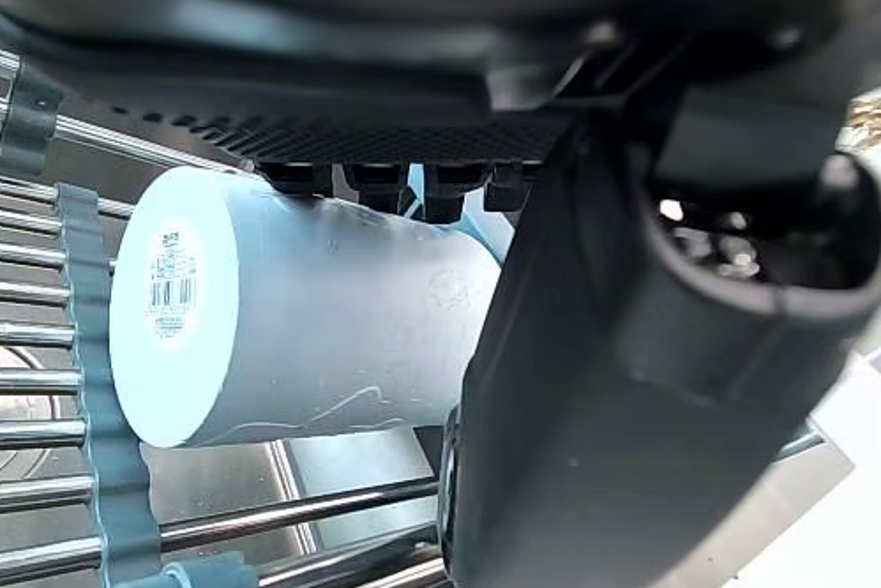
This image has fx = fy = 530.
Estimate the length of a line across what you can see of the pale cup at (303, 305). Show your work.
True span ≈ 5.2 cm
Edges: (281, 437), (321, 201)
Span in pixels = √((321 - 281)² + (437 - 201)²) = 239 px
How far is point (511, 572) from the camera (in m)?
0.07
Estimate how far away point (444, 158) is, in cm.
7.6
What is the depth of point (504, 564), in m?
0.07
